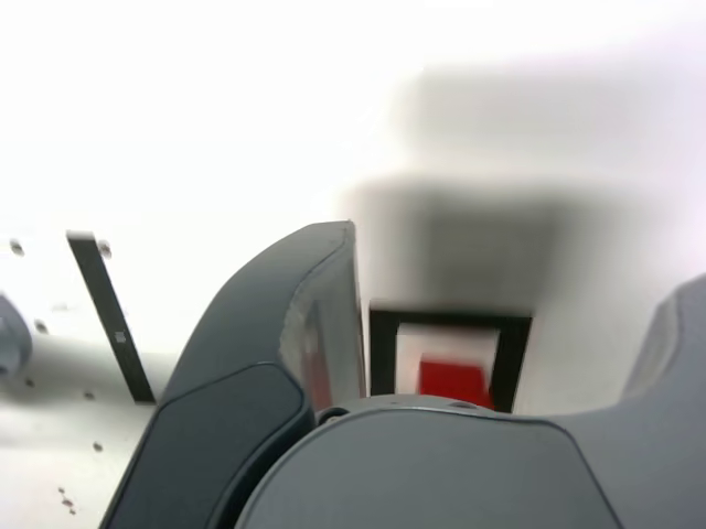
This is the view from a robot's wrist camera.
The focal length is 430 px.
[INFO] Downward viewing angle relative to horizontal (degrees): 59°
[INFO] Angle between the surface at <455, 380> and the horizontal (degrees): 76°
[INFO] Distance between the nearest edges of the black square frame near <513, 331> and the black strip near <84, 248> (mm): 171 mm
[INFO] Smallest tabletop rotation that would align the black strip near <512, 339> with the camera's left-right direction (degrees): 88°
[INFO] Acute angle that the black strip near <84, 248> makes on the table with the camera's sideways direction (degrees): 87°
